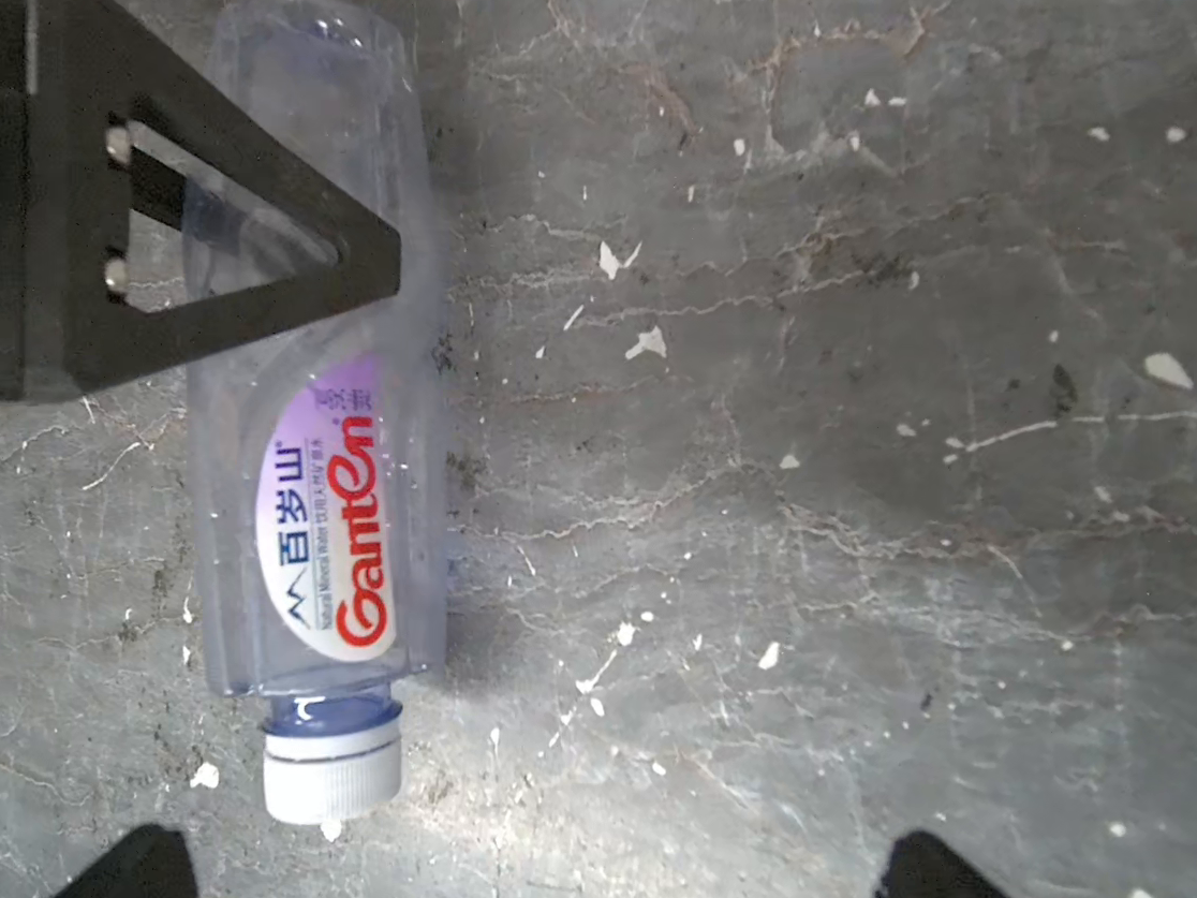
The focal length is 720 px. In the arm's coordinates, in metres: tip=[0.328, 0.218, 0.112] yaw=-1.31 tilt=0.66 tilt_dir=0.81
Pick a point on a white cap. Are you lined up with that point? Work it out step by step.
White cap: pixel (334, 778)
Going straight down, the gripper lands at: (672, 687)
Offset right in the image ≈ -0.068 m
Offset up in the image ≈ -0.013 m
Image right, in the arm's axes = (cos(yaw), sin(yaw)) = (cos(-1.31), sin(-1.31)) = (0.258, -0.966)
Image up, in the arm's axes = (-sin(yaw), cos(yaw)) = (0.966, 0.258)
Move = offset right × image right + offset up × image up = -0.068 × (0.258, -0.966) + (-0.013) × (0.966, 0.258) = (-0.030, 0.062) m
Target = tip + move = (0.328, 0.218) + (-0.030, 0.062) = (0.298, 0.280) m
Length of the move = √((-0.030)² + 0.062²) = 0.069 m
Lined up (within 0.02 m)? 0.069 ≥ 0.02, so no
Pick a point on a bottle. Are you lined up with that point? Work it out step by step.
Bottle: pixel (319, 407)
Going straight down, the gripper lands at: (672, 687)
Offset right in the image ≈ -0.071 m
Offset up in the image ≈ 0.065 m
Image right, in the arm's axes = (cos(yaw), sin(yaw)) = (cos(-1.31), sin(-1.31)) = (0.258, -0.966)
Image up, in the arm's axes = (-sin(yaw), cos(yaw)) = (0.966, 0.258)
Move = offset right × image right + offset up × image up = -0.071 × (0.258, -0.966) + 0.065 × (0.966, 0.258) = (0.044, 0.085) m
Target = tip + move = (0.328, 0.218) + (0.044, 0.085) = (0.372, 0.303) m
Length of the move = √(0.044² + 0.085²) = 0.096 m
Lined up (within 0.02 m)? 0.096 ≥ 0.02, so no
